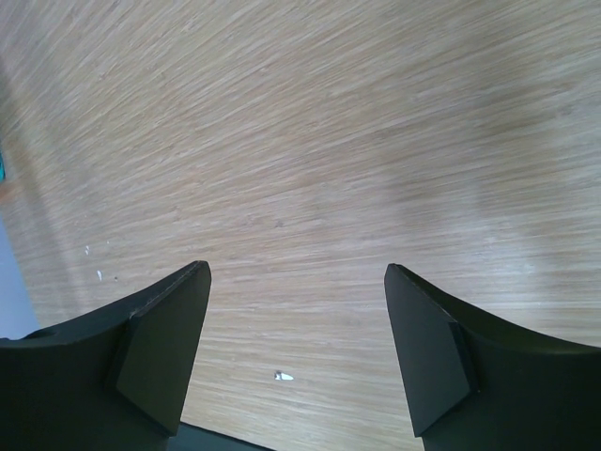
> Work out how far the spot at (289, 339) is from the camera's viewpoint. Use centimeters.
I'd say 34.9 cm.
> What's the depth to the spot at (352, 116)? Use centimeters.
The spot at (352, 116) sits about 26.0 cm away.
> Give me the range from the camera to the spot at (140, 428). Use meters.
I'd estimate 0.088 m.
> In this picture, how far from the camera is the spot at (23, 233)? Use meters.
0.684 m or so.
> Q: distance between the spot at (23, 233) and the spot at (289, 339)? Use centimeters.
About 62.0 cm.
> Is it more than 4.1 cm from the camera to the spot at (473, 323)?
Yes
